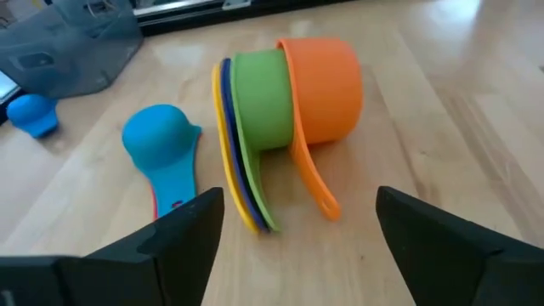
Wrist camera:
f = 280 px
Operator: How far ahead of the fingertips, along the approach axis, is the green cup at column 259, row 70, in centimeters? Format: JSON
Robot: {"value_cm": 9.8}
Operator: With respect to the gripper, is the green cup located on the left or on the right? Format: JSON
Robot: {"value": "left"}
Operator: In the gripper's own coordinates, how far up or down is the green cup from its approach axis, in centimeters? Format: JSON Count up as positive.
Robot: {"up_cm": 4.6}
